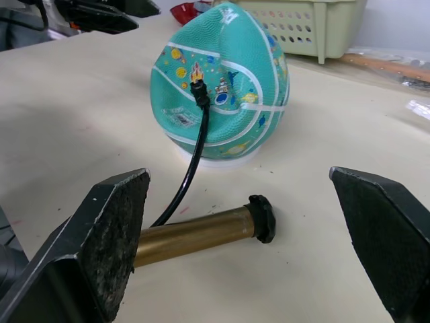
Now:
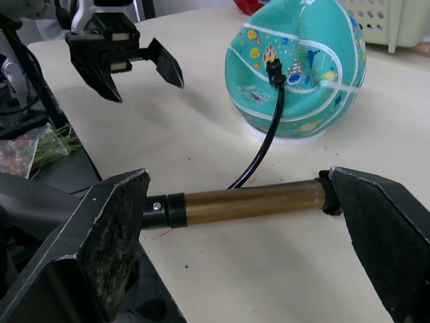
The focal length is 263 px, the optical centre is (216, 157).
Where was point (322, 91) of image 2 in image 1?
[243, 114]
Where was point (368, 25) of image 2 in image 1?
[298, 38]
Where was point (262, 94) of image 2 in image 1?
[190, 116]
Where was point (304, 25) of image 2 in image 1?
[223, 45]
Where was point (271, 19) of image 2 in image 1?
[195, 38]
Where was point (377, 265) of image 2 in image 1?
on the gripper
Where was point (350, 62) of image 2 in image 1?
[270, 83]
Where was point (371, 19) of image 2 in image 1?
[300, 33]
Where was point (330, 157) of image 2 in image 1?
[263, 176]
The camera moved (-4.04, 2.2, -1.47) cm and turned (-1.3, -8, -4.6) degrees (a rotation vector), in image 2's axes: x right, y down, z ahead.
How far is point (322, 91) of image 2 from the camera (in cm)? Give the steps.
In image 1: (243, 114)
Lens distortion: small
Without the rotation = (243, 114) rotated by (1.3, 8, 4.6) degrees = (285, 111)
Parallax in x = 285 - 322 = -37 px
Pixels from centre = 285 - 216 = 69 px
Depth = (focal length * move right - pixels from centre * move ahead) / parallax = (263 * (-4.04) - 69 * (-1.47)) / (-37) = (-1062.52 - (-101.43)) / (-37) = -961.09 / (-37) = 26.0 cm
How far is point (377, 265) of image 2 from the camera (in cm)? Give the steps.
In image 1: it moves with the camera, so can't triangulate
Depth ~ 7.3 cm
